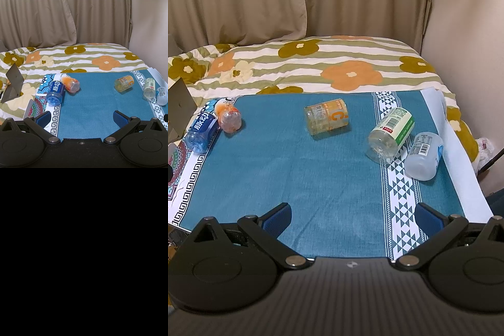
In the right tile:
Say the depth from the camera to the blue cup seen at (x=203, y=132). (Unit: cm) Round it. 35cm
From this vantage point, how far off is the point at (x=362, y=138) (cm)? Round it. 39cm
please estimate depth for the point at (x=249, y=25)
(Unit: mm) 1083mm
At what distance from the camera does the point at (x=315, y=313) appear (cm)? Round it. 4cm
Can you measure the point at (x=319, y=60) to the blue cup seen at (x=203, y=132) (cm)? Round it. 77cm
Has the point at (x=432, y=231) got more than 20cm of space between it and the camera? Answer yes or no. no
